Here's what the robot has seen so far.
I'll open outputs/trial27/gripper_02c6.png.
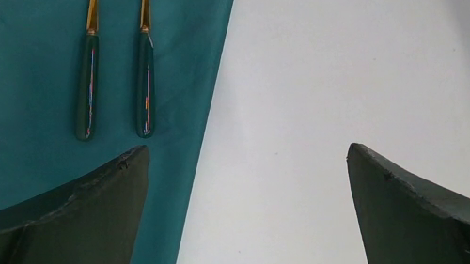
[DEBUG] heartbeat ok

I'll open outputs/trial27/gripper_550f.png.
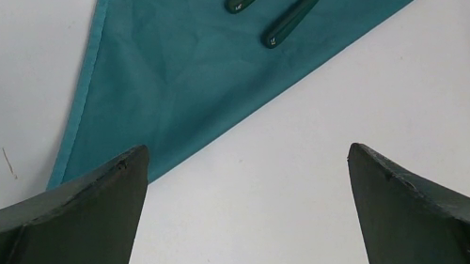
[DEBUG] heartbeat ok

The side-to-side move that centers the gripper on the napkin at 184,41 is 57 millimeters left.
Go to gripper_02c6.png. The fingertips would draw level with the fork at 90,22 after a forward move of 155 millimeters.
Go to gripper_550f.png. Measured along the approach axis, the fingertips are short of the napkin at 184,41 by 173 millimeters.
